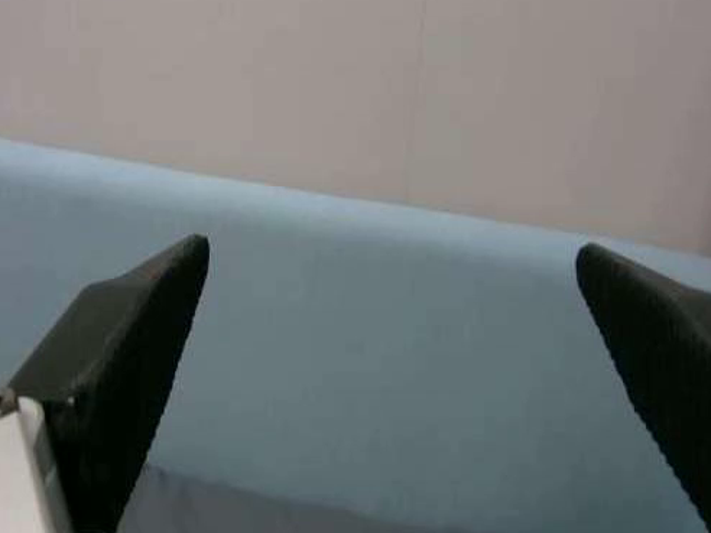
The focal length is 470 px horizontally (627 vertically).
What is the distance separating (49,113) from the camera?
0.872 m

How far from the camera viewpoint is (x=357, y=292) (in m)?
0.754

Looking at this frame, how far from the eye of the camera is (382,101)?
841 mm

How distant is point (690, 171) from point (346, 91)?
622 mm

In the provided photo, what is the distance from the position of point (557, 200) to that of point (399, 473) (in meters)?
0.460

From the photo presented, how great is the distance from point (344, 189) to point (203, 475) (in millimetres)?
447

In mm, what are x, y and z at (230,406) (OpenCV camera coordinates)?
(-208, 174, 780)

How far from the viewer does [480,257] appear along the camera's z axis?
0.742 m

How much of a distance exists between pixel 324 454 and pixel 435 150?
443 mm

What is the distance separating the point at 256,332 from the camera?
2.518ft

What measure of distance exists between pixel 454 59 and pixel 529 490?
56.0 cm

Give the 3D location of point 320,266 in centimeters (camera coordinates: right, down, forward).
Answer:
(-5.7, -0.1, 75.4)

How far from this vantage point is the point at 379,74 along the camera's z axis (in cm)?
83.3

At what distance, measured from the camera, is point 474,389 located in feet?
2.489

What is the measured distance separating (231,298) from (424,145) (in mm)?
393

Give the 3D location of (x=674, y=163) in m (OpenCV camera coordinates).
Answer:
(0.567, -0.137, 0.832)

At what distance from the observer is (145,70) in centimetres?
85.1

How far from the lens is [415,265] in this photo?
2.448 ft
